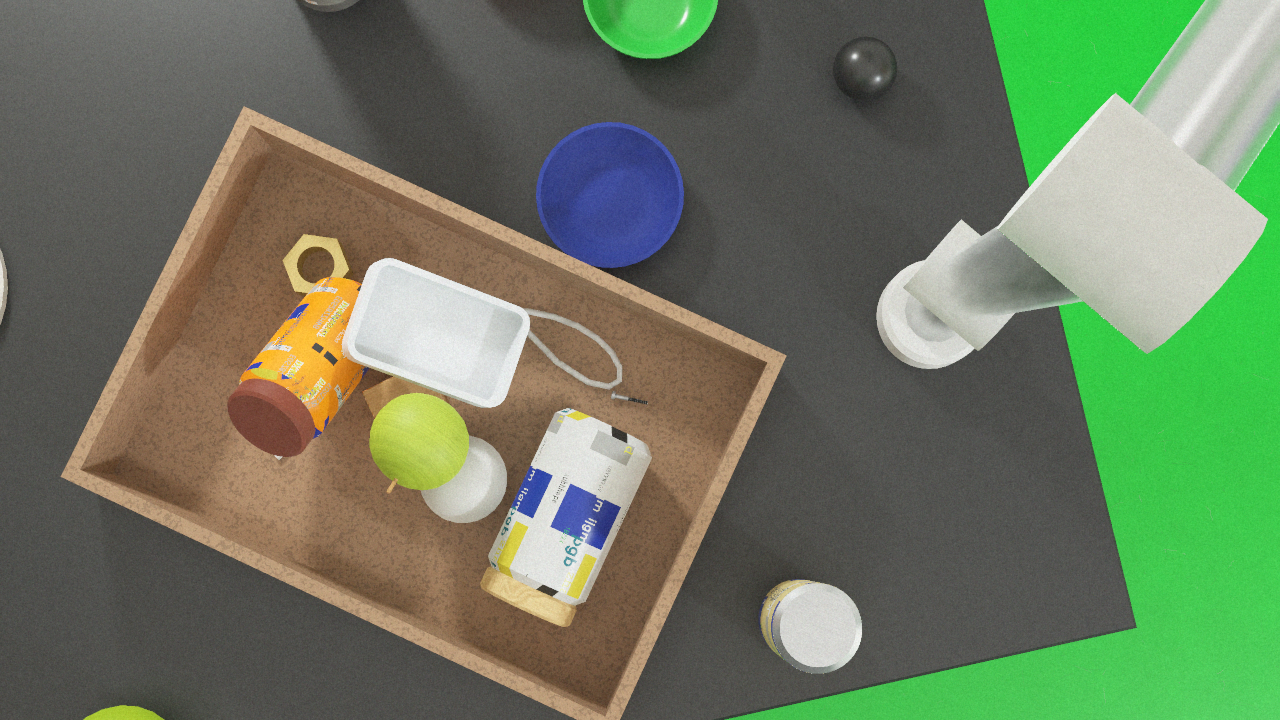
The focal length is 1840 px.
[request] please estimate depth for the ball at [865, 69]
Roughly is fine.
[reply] about 1210 mm
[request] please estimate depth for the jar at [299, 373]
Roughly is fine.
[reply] about 1129 mm
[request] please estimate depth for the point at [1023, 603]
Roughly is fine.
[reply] about 1217 mm
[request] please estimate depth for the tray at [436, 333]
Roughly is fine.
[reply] about 1170 mm
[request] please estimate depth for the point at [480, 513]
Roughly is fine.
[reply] about 1179 mm
